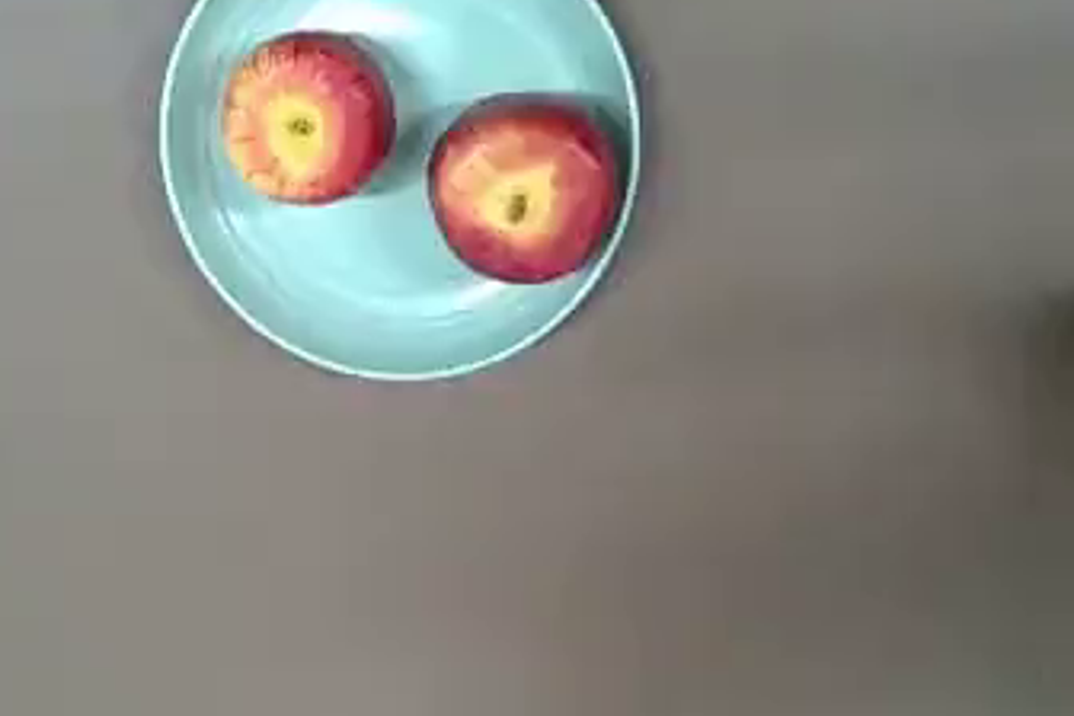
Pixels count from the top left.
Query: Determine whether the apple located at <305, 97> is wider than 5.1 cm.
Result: Yes
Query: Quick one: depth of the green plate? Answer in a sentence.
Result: Looking through the camera, the green plate is about 51 cm away.
